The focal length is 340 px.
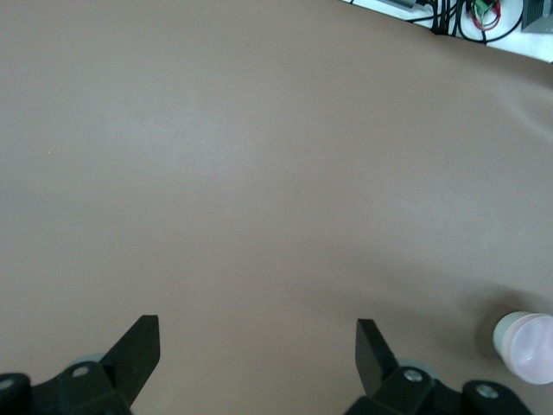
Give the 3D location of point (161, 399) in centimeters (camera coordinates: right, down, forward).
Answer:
(-22.4, 35.9, 63.1)

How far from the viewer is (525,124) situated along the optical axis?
61.2 centimetres

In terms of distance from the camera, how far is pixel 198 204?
0.62 meters

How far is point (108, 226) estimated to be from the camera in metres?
0.62

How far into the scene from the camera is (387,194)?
61.7 centimetres

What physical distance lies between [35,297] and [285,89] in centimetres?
60.9

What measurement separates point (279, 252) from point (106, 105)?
0.42 m

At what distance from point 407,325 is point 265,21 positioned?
62.0 cm

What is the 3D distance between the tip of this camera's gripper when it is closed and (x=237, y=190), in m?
0.47

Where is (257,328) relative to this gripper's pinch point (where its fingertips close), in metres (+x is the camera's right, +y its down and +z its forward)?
(-0.029, 0.158, 0.461)

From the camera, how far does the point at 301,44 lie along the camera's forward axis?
1.996 ft

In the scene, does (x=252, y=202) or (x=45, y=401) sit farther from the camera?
(x=252, y=202)

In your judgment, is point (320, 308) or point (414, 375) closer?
point (414, 375)

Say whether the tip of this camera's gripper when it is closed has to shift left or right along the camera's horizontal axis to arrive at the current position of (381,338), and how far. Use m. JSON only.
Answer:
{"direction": "right", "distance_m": 0.051}

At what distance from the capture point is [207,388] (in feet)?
2.06

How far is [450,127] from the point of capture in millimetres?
613

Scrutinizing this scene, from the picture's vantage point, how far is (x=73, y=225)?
2.040 feet

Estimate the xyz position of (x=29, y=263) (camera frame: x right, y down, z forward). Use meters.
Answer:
(-0.469, 0.098, 0.625)

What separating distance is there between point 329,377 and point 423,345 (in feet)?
0.61

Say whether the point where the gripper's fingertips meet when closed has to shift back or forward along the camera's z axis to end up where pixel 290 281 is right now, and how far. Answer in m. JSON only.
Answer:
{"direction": "forward", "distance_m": 0.458}

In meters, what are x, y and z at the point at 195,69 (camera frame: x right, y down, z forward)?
(-0.153, -0.259, 0.611)

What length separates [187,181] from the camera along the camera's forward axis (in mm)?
618

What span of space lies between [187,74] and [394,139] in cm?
39.7

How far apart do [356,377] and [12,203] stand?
0.72 meters
